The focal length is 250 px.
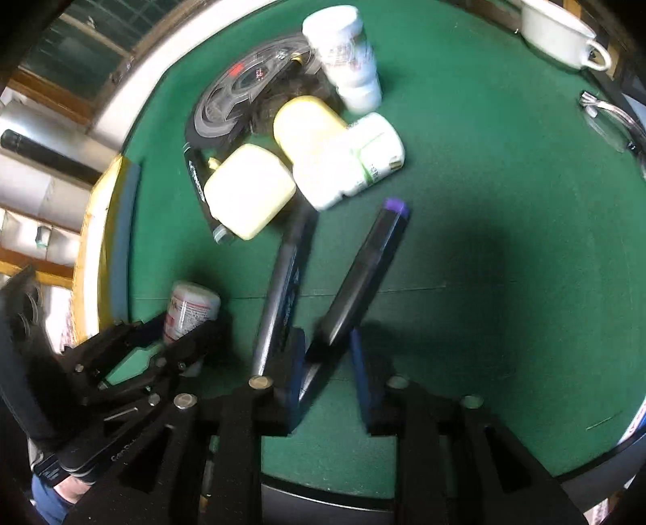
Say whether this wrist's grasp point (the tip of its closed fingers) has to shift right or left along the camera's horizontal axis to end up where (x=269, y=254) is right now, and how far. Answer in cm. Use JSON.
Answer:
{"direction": "left", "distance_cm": 3.8}

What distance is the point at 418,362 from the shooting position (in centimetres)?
11.9

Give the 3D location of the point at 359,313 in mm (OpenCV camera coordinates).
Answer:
(18, 21, 130)

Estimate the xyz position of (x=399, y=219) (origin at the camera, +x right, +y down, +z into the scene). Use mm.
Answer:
(40, -29, 126)

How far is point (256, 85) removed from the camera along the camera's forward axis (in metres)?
0.21

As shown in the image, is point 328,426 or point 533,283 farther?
point 328,426

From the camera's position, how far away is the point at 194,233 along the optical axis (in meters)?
0.20

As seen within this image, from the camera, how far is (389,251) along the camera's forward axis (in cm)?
12.9

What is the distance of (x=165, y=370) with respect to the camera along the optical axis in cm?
10.7

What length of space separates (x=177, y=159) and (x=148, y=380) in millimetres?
268

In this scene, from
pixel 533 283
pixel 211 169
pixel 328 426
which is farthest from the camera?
pixel 211 169

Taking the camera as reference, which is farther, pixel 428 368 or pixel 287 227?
pixel 287 227

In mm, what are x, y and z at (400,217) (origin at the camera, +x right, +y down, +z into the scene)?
(41, -30, 126)

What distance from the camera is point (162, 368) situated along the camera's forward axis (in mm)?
106

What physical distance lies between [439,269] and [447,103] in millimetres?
126

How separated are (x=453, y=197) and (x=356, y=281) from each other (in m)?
0.08

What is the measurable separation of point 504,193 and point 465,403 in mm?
119

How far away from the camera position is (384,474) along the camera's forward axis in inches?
4.36

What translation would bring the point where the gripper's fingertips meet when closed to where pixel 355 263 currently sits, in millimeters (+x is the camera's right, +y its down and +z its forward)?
(15, -42, 0)

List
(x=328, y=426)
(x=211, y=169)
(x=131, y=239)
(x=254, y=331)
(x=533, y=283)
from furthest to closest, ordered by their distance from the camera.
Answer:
1. (x=131, y=239)
2. (x=211, y=169)
3. (x=254, y=331)
4. (x=328, y=426)
5. (x=533, y=283)

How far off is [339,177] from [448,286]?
0.08 meters

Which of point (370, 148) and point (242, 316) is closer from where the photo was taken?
point (370, 148)

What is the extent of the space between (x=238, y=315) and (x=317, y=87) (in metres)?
0.18

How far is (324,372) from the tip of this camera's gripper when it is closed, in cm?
1.9

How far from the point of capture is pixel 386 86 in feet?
0.51

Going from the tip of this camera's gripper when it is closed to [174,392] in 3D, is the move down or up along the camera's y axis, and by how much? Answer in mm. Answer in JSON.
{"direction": "down", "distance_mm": 24}

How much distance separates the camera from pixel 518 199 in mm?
109
